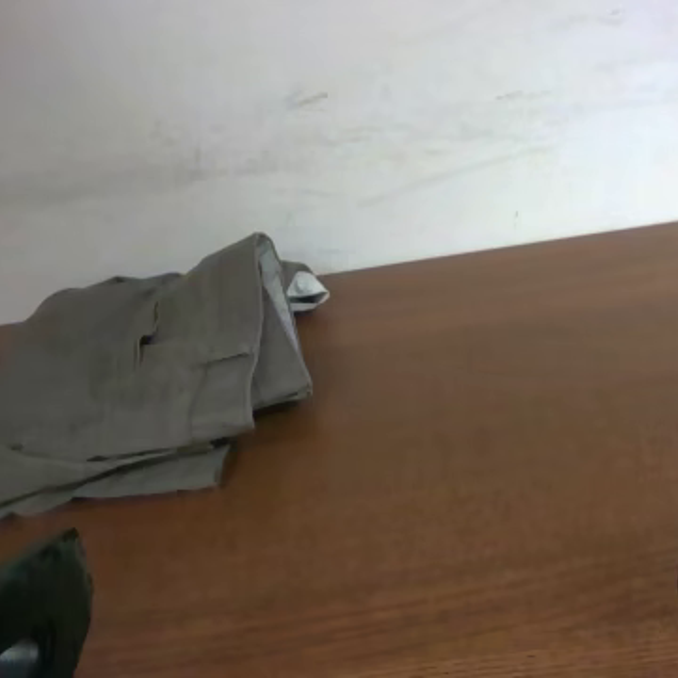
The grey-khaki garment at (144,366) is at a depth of 0.433 meters.
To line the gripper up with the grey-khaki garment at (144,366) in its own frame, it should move 0.175 meters left and 0.135 meters down.
